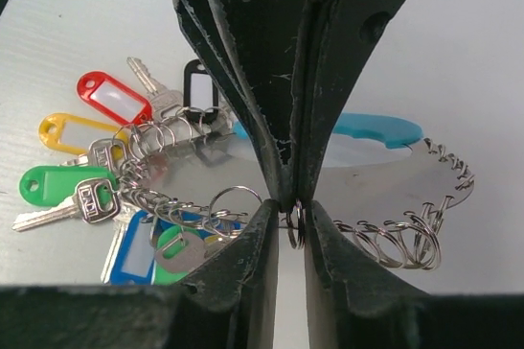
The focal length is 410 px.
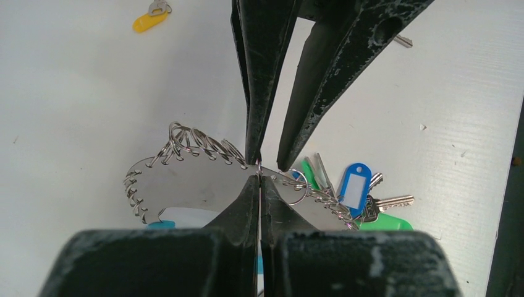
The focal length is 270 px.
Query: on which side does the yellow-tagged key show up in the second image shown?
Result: Left.
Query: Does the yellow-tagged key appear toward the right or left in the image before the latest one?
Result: Left.
